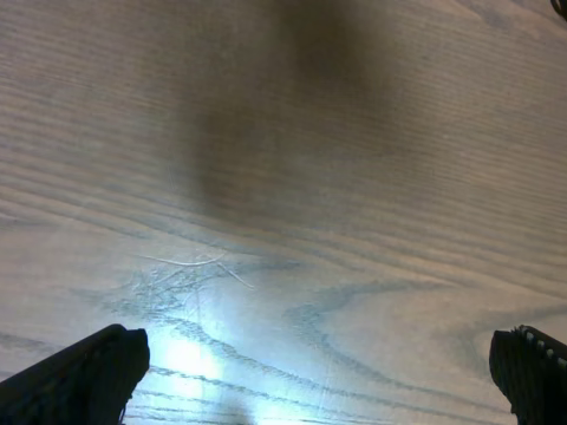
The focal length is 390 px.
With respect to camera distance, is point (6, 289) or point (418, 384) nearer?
point (6, 289)

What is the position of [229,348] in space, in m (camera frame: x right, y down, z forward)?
(-0.032, 0.084, 0.239)

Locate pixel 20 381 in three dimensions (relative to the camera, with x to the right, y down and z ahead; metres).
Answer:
(-0.045, 0.029, 0.070)

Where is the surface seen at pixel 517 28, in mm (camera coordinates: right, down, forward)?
(164, -129, 251)

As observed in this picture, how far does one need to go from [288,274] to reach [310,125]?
9.4 cm

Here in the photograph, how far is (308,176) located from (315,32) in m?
0.09

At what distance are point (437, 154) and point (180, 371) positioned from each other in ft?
0.70

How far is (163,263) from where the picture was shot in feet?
0.77

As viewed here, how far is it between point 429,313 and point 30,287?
242 mm

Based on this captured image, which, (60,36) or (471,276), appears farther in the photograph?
(471,276)

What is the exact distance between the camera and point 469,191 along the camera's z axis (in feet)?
0.82

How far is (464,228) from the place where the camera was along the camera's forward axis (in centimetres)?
25.0

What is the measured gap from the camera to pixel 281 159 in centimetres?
23.9

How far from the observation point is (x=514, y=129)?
25.2 cm

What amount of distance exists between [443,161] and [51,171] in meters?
0.24

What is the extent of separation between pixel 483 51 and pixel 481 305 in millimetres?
175

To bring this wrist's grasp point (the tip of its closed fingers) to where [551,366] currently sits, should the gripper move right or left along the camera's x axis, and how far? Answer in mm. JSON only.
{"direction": "right", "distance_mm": 47}

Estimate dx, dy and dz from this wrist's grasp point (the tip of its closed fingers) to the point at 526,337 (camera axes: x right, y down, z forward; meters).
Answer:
(0.048, -0.005, -0.011)

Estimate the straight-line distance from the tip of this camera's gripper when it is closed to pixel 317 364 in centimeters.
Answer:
16.2

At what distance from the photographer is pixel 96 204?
231 mm

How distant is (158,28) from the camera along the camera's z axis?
23.3cm

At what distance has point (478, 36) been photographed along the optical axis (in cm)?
24.9

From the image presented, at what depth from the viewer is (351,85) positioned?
242 mm

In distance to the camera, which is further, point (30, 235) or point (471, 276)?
point (471, 276)

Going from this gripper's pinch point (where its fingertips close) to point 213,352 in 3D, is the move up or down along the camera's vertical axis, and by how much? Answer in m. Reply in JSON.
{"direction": "down", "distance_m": 0.051}
